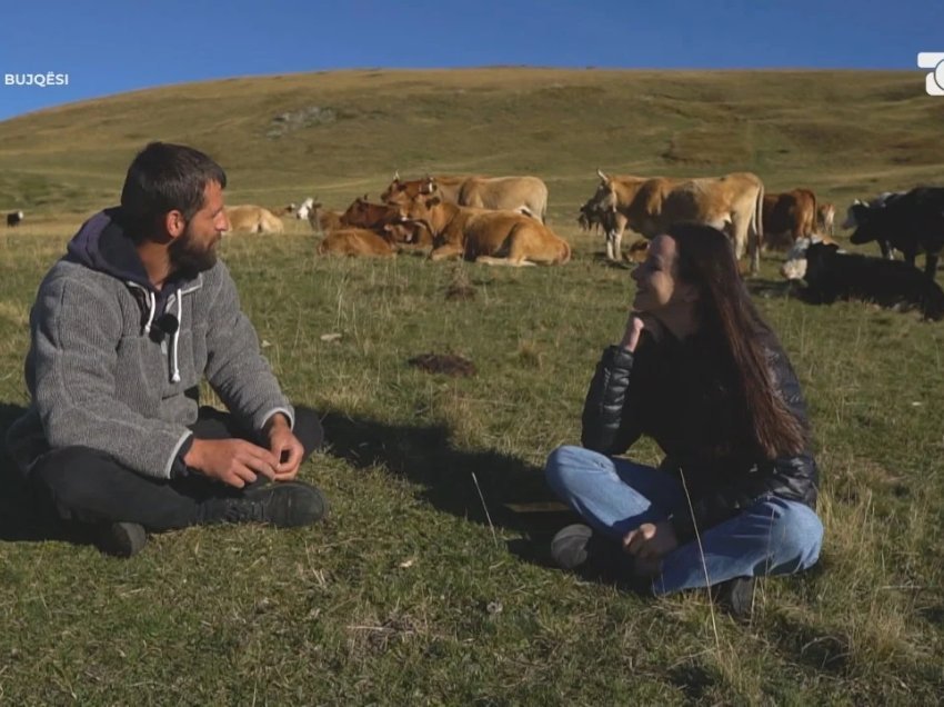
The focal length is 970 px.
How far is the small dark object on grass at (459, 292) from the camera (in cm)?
1014.8
